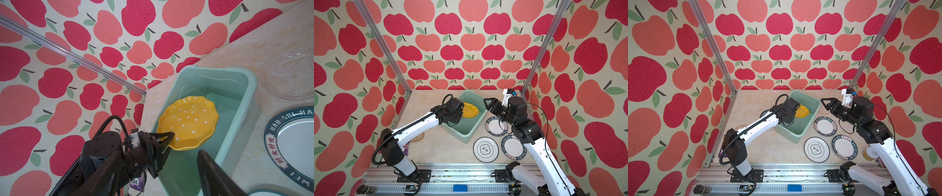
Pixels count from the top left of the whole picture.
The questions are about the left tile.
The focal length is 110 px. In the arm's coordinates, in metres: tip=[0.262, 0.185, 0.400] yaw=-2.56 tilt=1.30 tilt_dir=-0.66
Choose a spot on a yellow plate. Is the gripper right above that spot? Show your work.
Yellow plate: at (188, 122)
Spot straight below the gripper: (266, 176)
Offset right in the picture ≈ -0.103 m
Offset up in the picture ≈ 0.135 m
Picture right, in the arm's axes = (cos(yaw), sin(yaw)) = (cos(-2.56), sin(-2.56)) = (-0.836, -0.549)
Picture up, in the arm's axes = (-sin(yaw), cos(yaw)) = (0.549, -0.836)
Move = offset right × picture right + offset up × picture up = -0.103 × (-0.836, -0.549) + 0.135 × (0.549, -0.836) = (0.160, -0.056) m
Target = tip + move = (0.262, 0.185) + (0.160, -0.056) = (0.422, 0.129) m
Distance to move = √(0.160² + (-0.056)²) = 0.170 m
Lined up (within 0.02 m)? 0.170 ≥ 0.02, so no
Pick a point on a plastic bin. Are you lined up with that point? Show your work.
Plastic bin: at (251, 88)
Spot straight below the gripper: (266, 176)
Offset right in the picture ≈ 0.080 m, ignoring height (the point only appears left of the landing spot because of the viewpoint)
Offset up in the picture ≈ 0.129 m
Picture right, in the arm's axes = (cos(yaw), sin(yaw)) = (cos(-2.56), sin(-2.56)) = (-0.836, -0.549)
Picture up, in the arm's axes = (-sin(yaw), cos(yaw)) = (0.549, -0.836)
Move = offset right × picture right + offset up × picture up = 0.080 × (-0.836, -0.549) + 0.129 × (0.549, -0.836) = (0.004, -0.152) m
Target = tip + move = (0.262, 0.185) + (0.004, -0.152) = (0.266, 0.033) m
Distance to move = √(0.004² + (-0.152)²) = 0.152 m
Lined up (within 0.02 m)? 0.152 ≥ 0.02, so no
